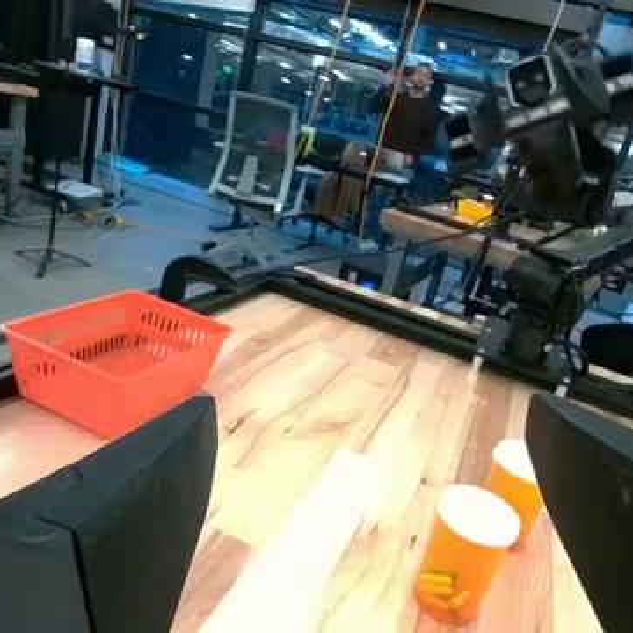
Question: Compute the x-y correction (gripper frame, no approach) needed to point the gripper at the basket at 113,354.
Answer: Left by 0.199 m and down by 0.143 m.

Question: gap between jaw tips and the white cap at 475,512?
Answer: 0.233 m.

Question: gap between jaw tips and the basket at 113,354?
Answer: 0.440 m.

